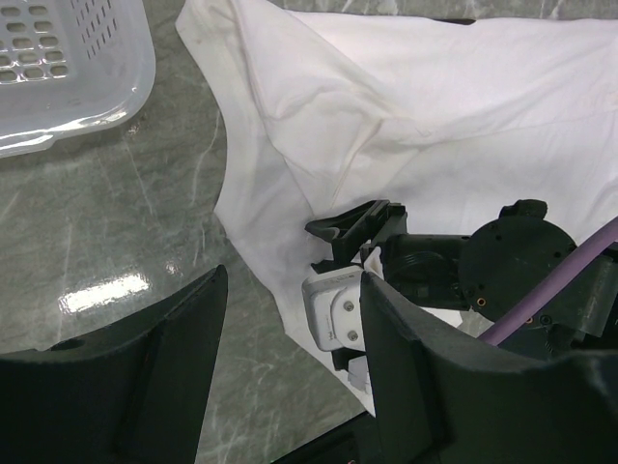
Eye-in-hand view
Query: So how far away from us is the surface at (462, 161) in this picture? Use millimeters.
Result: I'd say 466 millimeters.
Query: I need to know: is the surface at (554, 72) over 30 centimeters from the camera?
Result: Yes.
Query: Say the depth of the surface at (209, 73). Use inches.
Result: I'd say 12.4 inches.
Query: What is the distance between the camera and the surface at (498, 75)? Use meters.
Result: I'd say 0.466 meters.
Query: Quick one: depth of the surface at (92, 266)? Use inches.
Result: Depth: 12.0 inches.
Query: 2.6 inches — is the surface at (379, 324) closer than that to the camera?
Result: No.
